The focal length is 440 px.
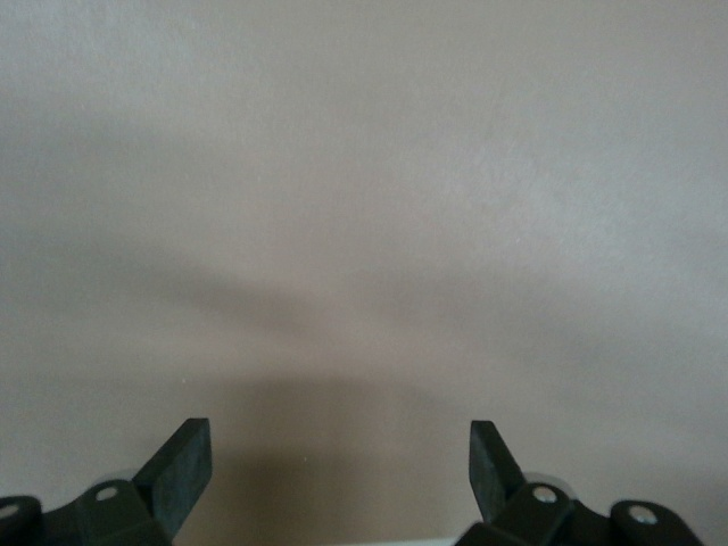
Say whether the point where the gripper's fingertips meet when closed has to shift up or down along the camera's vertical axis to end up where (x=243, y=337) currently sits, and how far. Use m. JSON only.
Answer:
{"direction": "up", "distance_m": 0.025}

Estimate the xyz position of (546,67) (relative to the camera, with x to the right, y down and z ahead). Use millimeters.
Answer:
(105, -124, 257)

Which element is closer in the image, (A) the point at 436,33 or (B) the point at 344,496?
(A) the point at 436,33

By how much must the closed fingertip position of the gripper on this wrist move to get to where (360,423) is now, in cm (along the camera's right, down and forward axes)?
(0.5, 3.7, 13.5)

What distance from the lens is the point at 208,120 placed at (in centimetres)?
24.6

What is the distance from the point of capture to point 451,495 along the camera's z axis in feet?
1.049

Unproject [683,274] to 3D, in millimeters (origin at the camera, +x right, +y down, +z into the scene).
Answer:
(214, -2, 297)

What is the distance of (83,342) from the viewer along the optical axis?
0.267m

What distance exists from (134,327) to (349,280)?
0.442 feet

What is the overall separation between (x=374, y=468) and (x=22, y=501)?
0.239 metres

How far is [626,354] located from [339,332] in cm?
20.1

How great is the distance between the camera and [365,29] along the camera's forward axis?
0.243 m

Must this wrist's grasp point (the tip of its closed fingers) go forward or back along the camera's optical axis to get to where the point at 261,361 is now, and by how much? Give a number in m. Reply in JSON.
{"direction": "forward", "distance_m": 0.117}

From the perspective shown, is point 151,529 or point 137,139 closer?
point 151,529

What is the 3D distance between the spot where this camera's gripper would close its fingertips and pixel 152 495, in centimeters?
6.8

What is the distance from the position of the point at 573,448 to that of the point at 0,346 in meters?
0.386

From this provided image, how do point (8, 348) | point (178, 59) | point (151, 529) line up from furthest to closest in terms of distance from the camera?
point (8, 348), point (178, 59), point (151, 529)

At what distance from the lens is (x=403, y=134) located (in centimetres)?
25.8

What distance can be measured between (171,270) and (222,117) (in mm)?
94

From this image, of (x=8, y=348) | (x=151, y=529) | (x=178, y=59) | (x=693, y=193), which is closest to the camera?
(x=151, y=529)

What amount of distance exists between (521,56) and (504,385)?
208 millimetres

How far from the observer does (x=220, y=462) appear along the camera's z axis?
29.5cm

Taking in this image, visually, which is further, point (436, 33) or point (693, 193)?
point (693, 193)

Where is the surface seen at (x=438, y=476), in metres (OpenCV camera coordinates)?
(0.051, 0.142, 0.315)

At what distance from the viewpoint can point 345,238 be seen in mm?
269

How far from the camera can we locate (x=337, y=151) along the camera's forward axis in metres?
0.257

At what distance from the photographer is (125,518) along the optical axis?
9.4 centimetres
